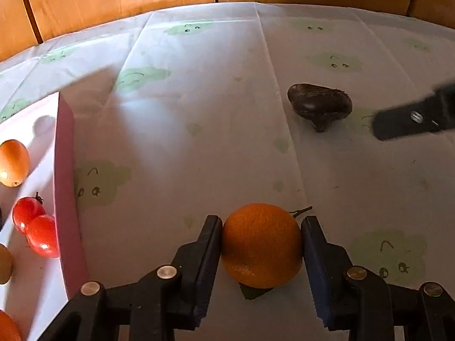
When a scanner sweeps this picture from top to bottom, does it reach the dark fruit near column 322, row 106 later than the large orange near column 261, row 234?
No
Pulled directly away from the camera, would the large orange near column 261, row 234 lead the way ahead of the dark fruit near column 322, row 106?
No
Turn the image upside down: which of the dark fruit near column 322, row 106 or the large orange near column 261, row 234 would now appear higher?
The large orange
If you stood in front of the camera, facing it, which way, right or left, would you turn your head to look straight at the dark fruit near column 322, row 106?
Left
